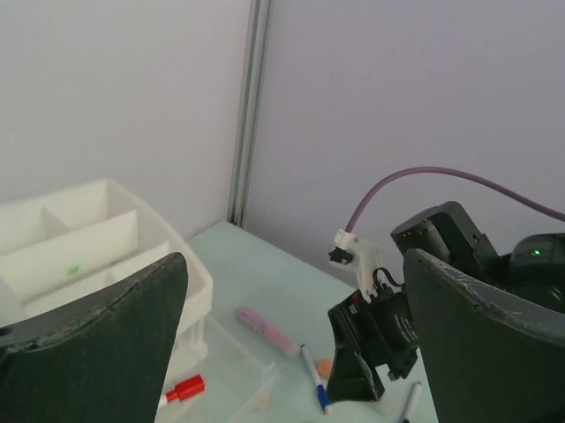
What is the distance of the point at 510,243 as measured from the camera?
1.937 ft

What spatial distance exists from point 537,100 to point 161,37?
526mm

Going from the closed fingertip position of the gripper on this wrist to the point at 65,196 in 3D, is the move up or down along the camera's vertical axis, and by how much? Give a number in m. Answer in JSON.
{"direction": "up", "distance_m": 0.033}

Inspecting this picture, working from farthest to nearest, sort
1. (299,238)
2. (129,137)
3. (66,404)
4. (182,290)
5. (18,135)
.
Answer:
(299,238) → (129,137) → (18,135) → (182,290) → (66,404)

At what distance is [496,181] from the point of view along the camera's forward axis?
1.874ft

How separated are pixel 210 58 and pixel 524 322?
2.074 feet

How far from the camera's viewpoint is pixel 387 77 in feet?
1.983

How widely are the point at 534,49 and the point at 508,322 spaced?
1.843ft

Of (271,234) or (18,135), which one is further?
(271,234)

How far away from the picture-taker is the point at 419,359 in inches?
23.29

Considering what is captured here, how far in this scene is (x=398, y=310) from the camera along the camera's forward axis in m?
0.370

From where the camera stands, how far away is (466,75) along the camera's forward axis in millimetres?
543

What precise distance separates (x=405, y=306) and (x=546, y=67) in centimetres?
38.8

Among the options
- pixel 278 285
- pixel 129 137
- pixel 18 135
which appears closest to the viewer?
pixel 18 135

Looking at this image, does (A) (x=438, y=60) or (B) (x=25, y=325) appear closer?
(B) (x=25, y=325)

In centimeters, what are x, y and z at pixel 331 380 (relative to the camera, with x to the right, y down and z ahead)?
(5.4, 18.7, 41.6)

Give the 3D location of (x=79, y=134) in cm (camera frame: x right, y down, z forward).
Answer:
(-25.6, -9.8, 48.7)

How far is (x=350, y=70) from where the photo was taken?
63.0cm

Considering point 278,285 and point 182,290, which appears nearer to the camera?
point 182,290

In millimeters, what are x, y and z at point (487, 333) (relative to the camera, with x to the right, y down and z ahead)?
(45, 27, 81)

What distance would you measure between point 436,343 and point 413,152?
1.827 ft

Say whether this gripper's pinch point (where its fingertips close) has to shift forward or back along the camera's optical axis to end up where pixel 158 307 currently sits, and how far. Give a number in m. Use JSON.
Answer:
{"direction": "back", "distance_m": 0.028}

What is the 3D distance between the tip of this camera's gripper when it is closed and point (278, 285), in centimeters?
55.3

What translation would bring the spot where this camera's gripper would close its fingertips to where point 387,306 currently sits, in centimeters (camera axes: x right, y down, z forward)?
(10.0, 7.6, 22.4)

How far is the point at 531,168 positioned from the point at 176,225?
60.6 centimetres

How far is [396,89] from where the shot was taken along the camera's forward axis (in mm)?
602

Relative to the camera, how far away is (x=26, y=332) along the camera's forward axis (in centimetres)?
7.4
